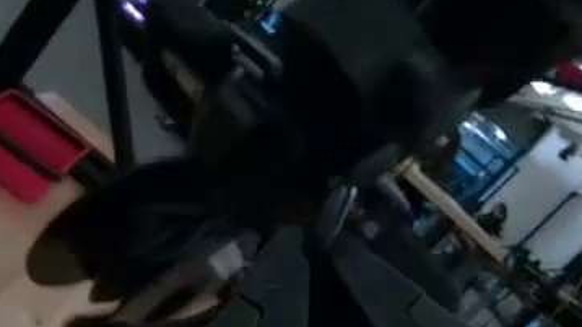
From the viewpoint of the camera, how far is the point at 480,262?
8.928 ft

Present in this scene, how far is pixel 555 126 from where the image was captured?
4.761 meters

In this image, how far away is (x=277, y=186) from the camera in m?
0.211

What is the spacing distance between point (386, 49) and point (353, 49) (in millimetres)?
12

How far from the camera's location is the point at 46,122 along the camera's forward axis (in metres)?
0.600

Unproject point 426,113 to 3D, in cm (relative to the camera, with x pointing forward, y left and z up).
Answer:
(19.9, -5.0, 1.9)

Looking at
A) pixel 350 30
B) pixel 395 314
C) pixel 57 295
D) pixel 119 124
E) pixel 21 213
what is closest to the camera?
pixel 395 314

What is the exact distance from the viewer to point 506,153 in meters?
4.817

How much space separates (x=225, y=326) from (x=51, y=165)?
514 mm

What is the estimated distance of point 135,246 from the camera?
0.169 metres

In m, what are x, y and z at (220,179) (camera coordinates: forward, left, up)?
(0.211, 0.029, -0.006)

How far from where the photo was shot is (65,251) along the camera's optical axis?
0.165 meters

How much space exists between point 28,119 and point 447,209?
2.220m

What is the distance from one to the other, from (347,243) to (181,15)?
17.9 centimetres

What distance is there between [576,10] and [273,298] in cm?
19.2

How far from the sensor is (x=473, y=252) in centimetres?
274.3

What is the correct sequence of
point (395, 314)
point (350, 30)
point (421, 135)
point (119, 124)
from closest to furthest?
point (395, 314) < point (350, 30) < point (421, 135) < point (119, 124)

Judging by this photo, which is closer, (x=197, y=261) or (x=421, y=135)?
(x=197, y=261)

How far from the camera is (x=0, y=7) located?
10.059ft

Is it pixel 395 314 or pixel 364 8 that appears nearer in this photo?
pixel 395 314

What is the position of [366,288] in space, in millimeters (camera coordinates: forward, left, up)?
(76, -11, -18)

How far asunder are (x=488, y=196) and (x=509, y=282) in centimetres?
107.0

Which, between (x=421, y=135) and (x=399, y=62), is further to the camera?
(x=421, y=135)
